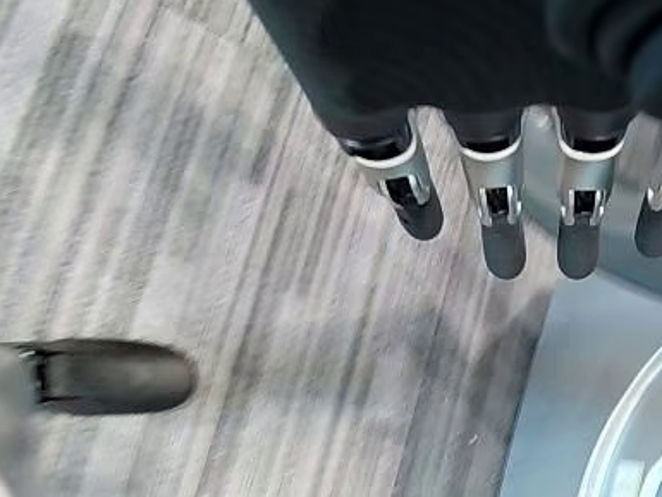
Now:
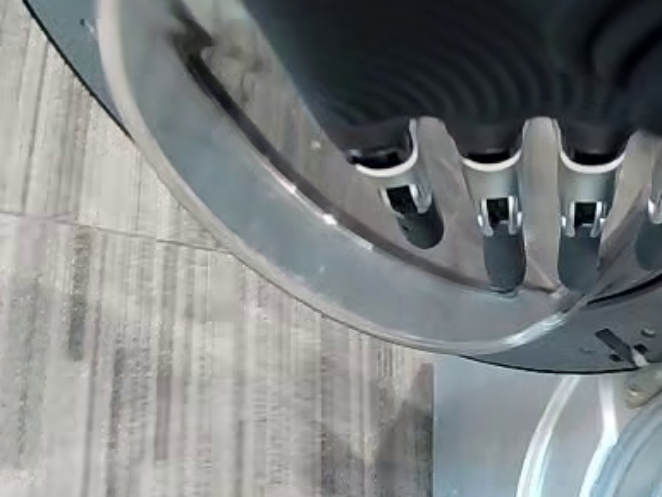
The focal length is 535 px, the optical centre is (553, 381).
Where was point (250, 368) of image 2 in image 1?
[394, 240]
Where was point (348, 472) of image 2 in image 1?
[451, 362]
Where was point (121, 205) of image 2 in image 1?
hidden
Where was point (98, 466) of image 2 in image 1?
[251, 282]
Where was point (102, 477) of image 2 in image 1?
[252, 293]
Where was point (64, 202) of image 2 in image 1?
hidden
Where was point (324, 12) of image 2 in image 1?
on the gripper
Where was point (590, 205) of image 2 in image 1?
on the gripper
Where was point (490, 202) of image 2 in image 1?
on the gripper
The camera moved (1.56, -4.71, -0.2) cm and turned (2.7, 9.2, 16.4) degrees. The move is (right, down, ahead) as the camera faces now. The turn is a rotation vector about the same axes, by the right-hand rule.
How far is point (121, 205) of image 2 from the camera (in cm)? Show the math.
Match in image 1: hidden, so can't triangulate
Depth by eye ≈ 49.3 cm
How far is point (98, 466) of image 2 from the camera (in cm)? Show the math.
Match in image 1: (251, 282)
Lens distortion: small
Without the rotation = (251, 282) rotated by (-2.7, -9.2, -16.4) degrees = (113, 410)
Disparity in y = 410 - 466 = -56 px
Pixels from centre = 410 - 381 = 29 px
Depth = (focal length · move down - pixels from centre · move ahead) / disparity = (535 · (-4.71) - 29 · (-0.2)) / (-56) = (-2519.85 - (-5.8)) / (-56) = -2514.05 / (-56) = 44.9 cm
